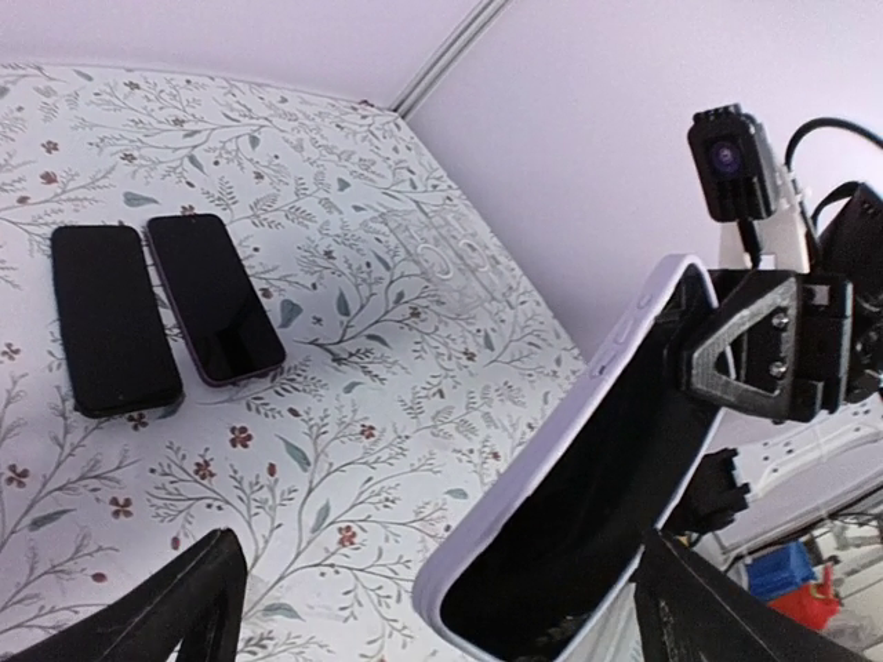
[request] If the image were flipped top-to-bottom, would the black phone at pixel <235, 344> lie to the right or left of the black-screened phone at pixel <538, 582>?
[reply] left
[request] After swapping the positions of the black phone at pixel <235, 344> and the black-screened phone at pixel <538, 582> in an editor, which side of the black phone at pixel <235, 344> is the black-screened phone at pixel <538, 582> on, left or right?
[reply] left
